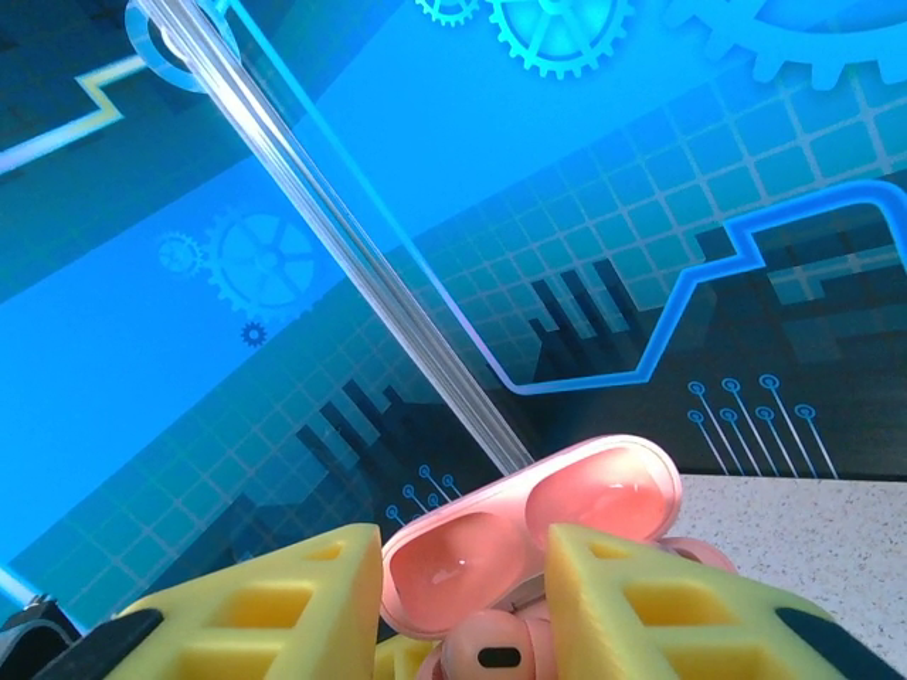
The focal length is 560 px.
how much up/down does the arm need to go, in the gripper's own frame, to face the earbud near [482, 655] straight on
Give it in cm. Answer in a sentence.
In the wrist camera image, the vertical offset of the earbud near [482, 655] from the gripper's pointing line is 1.5 cm down.

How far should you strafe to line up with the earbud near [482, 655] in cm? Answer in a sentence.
The side-to-side move that centers the gripper on the earbud near [482, 655] is 0.3 cm right.

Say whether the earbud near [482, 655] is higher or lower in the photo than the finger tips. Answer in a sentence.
In the photo, the earbud near [482, 655] appears lower than the finger tips.

